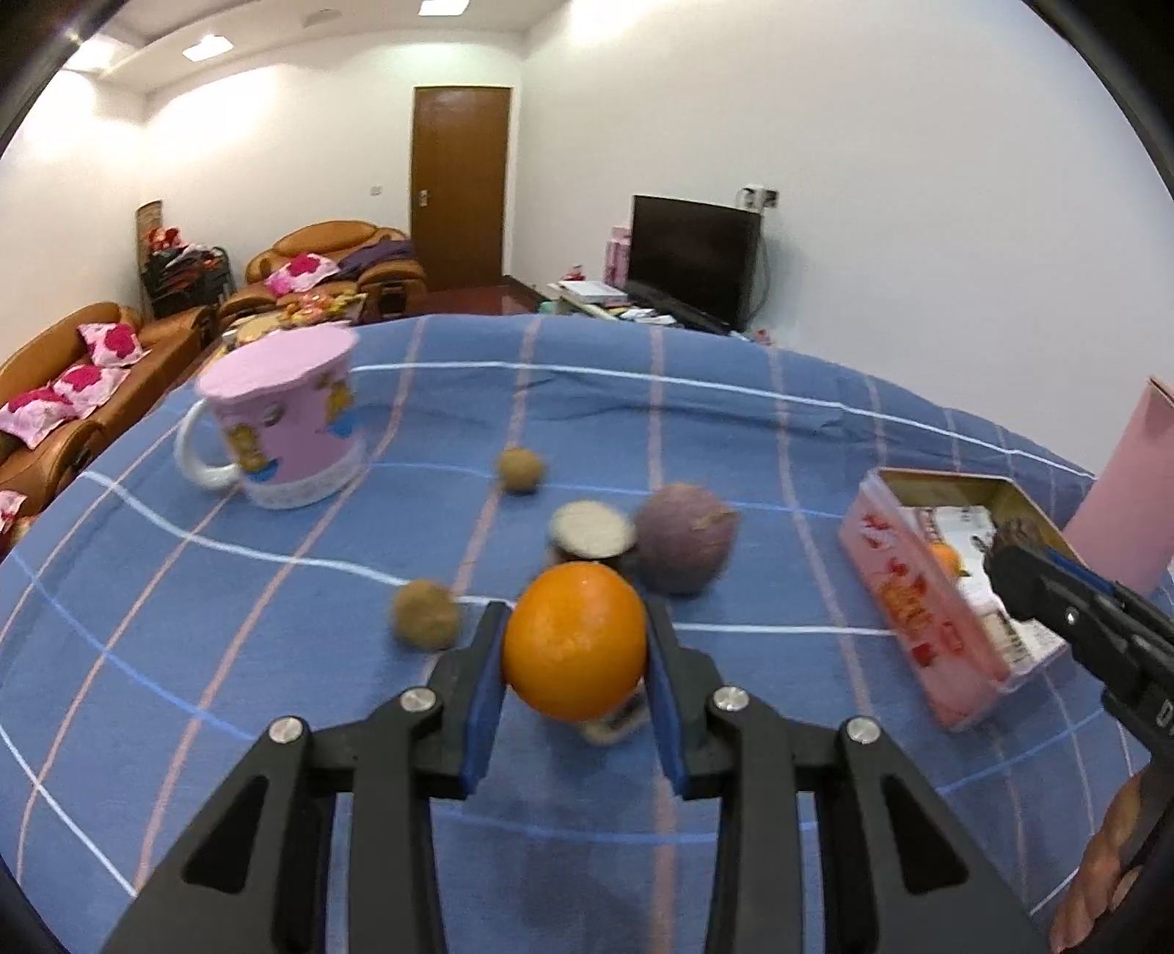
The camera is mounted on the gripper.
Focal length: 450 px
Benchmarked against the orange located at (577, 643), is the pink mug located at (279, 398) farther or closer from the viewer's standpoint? Farther.
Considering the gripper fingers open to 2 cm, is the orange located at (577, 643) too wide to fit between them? Yes.
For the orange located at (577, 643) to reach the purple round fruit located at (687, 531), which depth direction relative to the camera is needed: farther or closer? Farther.
